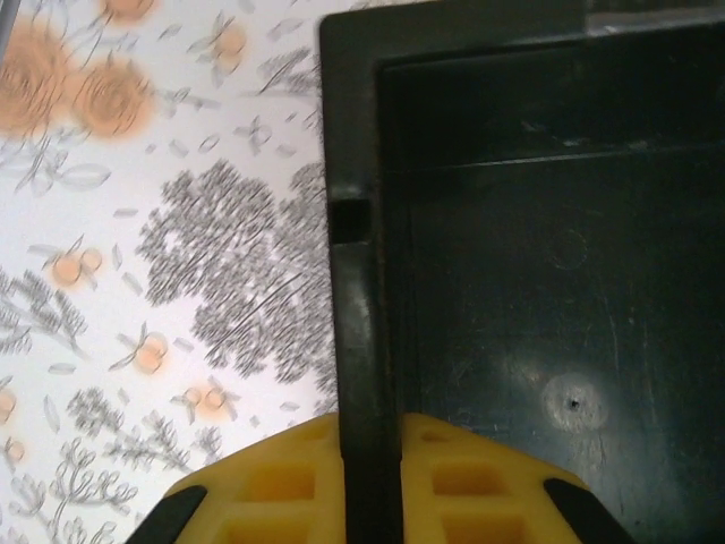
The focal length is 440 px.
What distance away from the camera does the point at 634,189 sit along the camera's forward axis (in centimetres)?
13.4

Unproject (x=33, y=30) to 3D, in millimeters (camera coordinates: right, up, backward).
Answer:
(-130, 95, -171)

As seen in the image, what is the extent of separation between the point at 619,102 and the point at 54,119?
19.4cm

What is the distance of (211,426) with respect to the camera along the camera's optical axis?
0.162 meters

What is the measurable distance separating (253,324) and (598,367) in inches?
4.55

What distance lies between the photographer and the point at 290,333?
157mm

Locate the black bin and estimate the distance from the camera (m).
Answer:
(544, 283), 0.139 m

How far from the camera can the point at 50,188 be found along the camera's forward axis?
17.1 centimetres

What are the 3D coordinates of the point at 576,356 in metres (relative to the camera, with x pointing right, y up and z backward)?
(0.066, -0.026, -0.137)

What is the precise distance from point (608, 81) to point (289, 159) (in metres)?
0.101

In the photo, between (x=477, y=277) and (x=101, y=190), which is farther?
(x=101, y=190)

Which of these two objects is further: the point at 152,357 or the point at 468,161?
the point at 152,357

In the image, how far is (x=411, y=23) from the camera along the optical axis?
0.077 meters

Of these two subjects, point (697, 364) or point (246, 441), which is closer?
point (697, 364)

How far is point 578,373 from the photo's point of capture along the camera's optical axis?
0.137 metres

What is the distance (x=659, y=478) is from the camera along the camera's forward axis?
0.133 m

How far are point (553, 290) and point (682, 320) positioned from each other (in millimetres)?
39

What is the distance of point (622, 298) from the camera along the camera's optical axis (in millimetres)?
135
